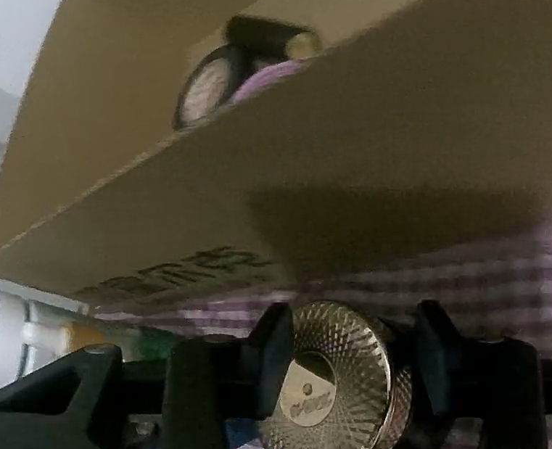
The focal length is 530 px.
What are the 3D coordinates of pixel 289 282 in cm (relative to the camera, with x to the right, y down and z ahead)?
(0.5, 2.4, 22.2)

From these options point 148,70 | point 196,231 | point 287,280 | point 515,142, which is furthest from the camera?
point 148,70

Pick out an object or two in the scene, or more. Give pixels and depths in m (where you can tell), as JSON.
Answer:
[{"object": "black tube", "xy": [272, 35], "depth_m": 0.272}, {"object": "jar", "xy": [334, 388]}, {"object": "box", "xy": [359, 125], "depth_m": 0.114}, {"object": "black round tin", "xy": [210, 82], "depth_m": 0.313}]

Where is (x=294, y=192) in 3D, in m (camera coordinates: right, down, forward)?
(0.005, -0.009, 0.145)

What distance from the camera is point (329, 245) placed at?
18.1cm

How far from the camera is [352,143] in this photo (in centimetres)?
12.1

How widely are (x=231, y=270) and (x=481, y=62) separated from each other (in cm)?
14.2

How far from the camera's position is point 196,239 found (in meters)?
0.183

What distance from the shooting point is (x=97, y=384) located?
0.079 meters

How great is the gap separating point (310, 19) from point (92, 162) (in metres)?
0.162

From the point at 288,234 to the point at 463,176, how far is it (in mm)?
63

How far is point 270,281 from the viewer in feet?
0.733

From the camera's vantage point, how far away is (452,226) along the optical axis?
16.1cm

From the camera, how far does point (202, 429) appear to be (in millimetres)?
68

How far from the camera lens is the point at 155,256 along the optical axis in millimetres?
205

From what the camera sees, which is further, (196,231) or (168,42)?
(168,42)

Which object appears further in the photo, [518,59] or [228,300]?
[228,300]

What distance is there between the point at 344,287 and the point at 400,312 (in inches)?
1.13
